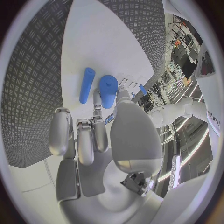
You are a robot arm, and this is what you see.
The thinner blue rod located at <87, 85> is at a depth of 7.9 centimetres.
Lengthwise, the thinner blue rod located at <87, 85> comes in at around 4.9 centimetres.
